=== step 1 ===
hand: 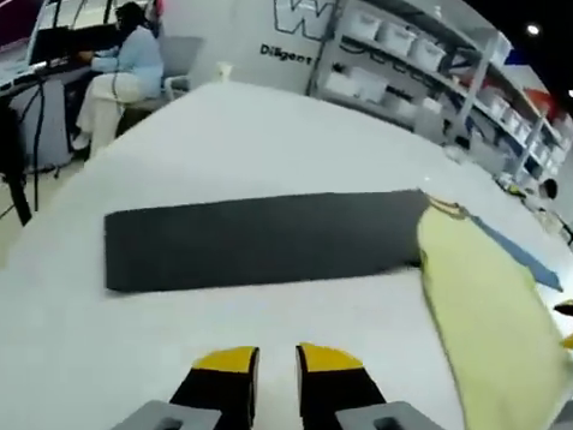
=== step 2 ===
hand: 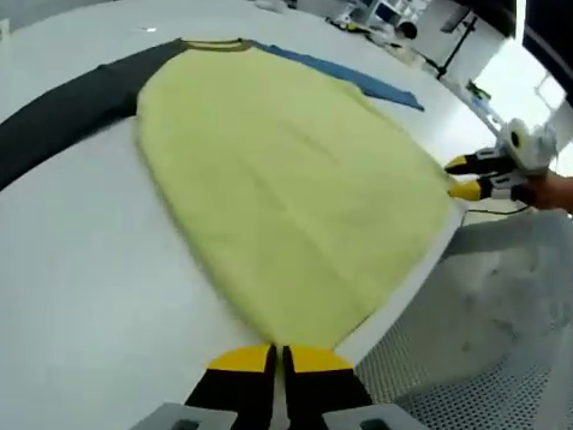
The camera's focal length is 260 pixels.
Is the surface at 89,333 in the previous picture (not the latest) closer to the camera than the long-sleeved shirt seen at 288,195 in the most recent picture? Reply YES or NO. YES.
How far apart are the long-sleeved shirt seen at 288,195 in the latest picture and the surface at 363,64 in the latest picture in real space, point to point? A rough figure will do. Roughly 2 feet.
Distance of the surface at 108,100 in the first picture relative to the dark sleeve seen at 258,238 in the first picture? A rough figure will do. Roughly 6 feet.
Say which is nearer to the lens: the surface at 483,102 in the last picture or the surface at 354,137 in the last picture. The surface at 354,137 in the last picture.
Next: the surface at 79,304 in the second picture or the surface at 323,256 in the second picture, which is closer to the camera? The surface at 79,304 in the second picture.
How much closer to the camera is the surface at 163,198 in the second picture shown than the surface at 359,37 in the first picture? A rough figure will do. 5 feet.
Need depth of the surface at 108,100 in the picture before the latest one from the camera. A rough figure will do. Roughly 4 feet.
